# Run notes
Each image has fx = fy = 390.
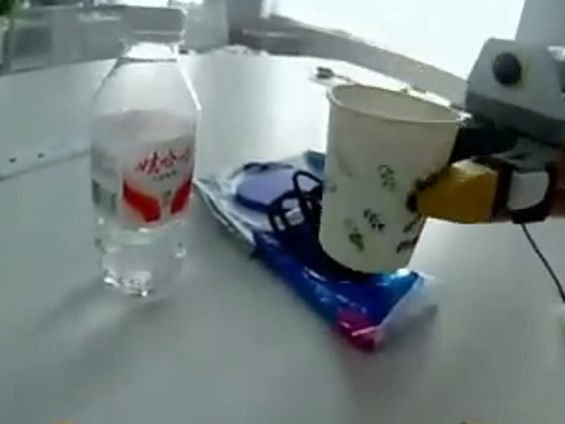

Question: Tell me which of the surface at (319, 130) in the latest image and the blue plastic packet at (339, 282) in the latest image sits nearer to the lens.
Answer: blue plastic packet at (339, 282) in the latest image

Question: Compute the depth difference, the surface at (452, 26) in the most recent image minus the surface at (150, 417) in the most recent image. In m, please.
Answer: 1.916

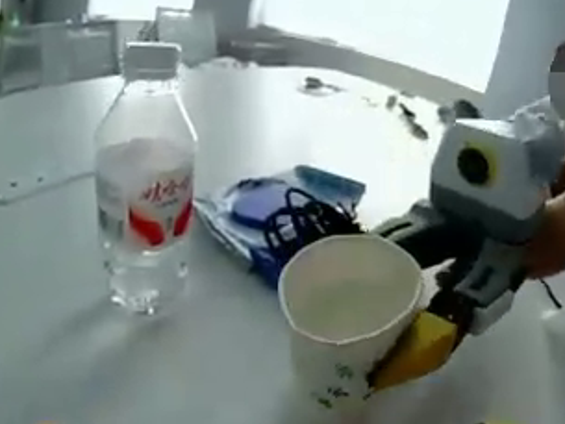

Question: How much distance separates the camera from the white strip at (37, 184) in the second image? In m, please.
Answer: 0.392

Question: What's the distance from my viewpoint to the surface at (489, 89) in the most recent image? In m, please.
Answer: 2.020

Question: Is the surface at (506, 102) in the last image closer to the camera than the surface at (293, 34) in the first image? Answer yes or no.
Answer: yes

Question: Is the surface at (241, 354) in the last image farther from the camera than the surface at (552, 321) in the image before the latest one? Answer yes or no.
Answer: no

